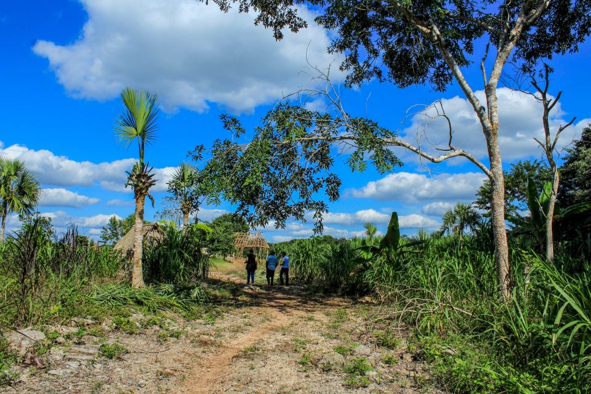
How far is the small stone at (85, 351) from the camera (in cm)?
514.8
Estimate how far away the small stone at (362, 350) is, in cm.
577.3
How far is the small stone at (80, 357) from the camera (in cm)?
493.0
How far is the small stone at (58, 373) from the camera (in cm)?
448.4
